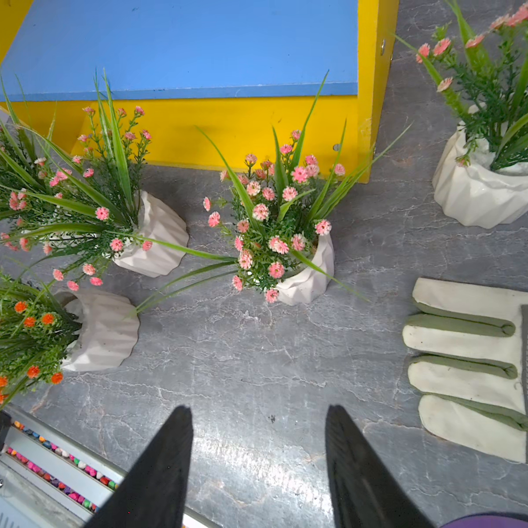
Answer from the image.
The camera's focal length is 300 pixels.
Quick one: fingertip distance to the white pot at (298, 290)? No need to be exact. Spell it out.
one hundred eighty-eight millimetres
